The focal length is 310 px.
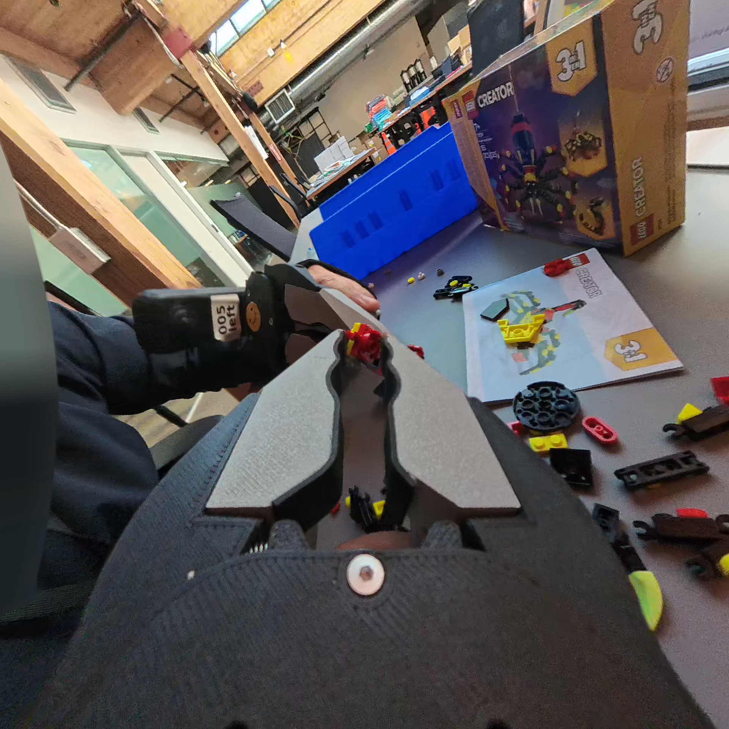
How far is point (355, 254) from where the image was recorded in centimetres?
45.4

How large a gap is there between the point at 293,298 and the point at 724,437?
0.236m

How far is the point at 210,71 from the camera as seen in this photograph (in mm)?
4850

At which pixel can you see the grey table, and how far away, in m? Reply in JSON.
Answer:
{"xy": [658, 275], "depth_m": 0.195}

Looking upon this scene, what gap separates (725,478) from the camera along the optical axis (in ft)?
0.378

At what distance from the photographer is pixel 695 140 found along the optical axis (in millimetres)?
268

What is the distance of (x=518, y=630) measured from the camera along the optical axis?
0.144 ft

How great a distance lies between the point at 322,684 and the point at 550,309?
243 mm

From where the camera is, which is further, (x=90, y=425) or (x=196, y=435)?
(x=196, y=435)

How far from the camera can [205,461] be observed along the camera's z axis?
73mm

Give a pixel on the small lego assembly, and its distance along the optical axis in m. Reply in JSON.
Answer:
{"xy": [363, 346], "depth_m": 0.145}

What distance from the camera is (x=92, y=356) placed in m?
0.326

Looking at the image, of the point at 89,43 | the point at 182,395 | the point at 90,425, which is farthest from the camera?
the point at 89,43

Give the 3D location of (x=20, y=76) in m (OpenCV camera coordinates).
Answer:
(-3.248, -2.720, 2.889)

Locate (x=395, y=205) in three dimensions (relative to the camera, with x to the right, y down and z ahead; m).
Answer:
(0.042, -0.217, 0.417)

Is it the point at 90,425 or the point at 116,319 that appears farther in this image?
the point at 116,319

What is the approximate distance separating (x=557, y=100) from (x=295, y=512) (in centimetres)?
27.3

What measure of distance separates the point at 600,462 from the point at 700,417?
4.0 centimetres

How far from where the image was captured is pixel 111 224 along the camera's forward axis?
2.963ft
